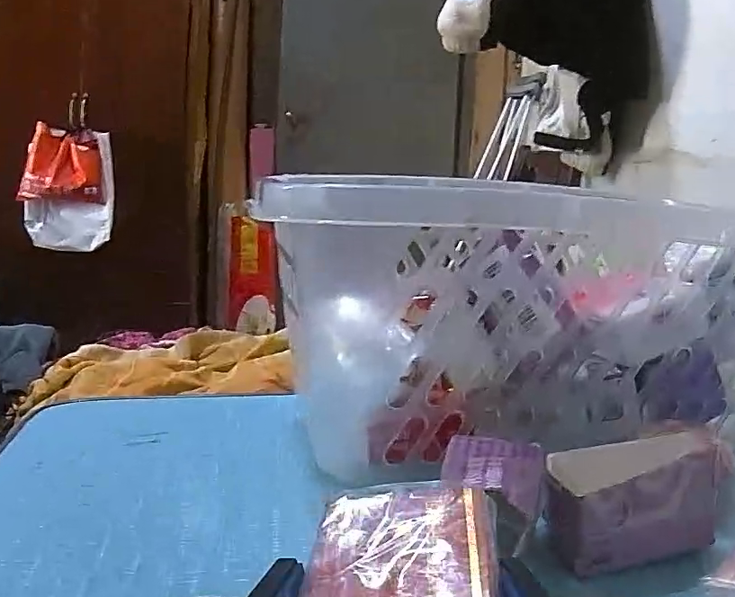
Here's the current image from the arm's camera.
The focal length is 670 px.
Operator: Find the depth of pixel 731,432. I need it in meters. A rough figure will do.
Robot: Approx. 0.32 m.
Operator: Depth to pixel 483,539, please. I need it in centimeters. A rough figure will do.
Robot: Approx. 13 cm.
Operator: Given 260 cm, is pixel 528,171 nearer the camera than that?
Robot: Yep.
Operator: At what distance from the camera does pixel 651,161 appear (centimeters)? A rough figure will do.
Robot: Approx. 135 cm.
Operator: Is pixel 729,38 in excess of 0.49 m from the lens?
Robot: Yep.
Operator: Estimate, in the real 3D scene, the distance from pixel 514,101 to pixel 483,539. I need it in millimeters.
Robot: Approx. 1975 mm.
